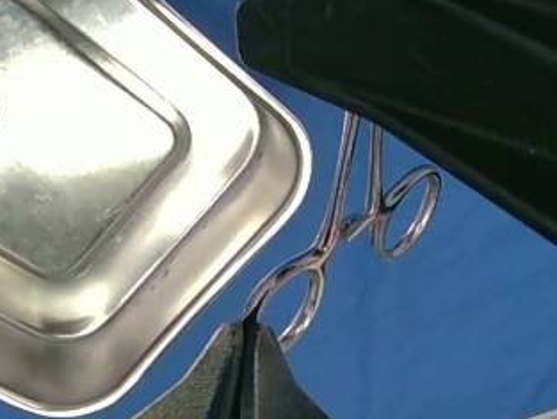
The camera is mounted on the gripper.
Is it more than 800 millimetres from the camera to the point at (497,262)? no
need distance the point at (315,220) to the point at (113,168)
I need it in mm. That's roughly 95 millimetres.
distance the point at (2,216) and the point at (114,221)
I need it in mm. Roughly 45 millimetres.
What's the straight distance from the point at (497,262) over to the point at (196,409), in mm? Around 302 millimetres, point to point.
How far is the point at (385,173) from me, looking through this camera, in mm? That's 325 millimetres.
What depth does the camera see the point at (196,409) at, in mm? Around 94 millimetres.
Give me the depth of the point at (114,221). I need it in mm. It's roughly 299 millimetres from the lens.
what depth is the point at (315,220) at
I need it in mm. Estimated at 325 millimetres.
